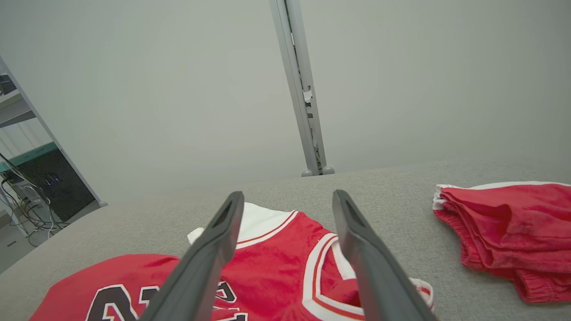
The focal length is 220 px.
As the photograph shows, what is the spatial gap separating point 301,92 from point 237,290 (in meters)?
0.552

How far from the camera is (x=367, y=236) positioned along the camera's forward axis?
77 millimetres

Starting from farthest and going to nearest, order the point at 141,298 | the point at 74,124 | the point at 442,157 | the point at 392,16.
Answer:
the point at 74,124 → the point at 442,157 → the point at 392,16 → the point at 141,298

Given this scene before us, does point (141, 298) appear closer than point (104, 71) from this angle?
Yes

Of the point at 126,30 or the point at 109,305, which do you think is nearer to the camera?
the point at 109,305

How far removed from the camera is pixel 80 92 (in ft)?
2.457

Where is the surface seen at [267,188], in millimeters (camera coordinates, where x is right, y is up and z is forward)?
(-33, -59, 449)

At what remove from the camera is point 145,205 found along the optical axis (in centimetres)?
53.0

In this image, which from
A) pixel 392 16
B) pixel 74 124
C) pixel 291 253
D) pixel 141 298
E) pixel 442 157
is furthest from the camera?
pixel 74 124

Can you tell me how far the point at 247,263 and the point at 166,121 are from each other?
2.165 ft

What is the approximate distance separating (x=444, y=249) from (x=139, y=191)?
1035 mm

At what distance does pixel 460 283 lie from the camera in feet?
0.631

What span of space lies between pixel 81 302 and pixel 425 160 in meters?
0.800

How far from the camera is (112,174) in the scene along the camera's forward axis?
2.932 feet

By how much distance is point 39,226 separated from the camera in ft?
3.896

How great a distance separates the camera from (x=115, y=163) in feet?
2.838

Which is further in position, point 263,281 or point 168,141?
point 168,141

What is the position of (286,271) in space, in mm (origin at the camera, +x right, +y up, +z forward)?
(2, -122, 239)

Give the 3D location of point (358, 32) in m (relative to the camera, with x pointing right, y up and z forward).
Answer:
(0.189, 0.323, 0.553)

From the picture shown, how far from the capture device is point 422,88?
579 mm

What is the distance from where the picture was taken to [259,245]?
10.94 inches

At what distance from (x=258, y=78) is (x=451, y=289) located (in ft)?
2.039

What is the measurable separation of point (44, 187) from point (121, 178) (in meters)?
0.733
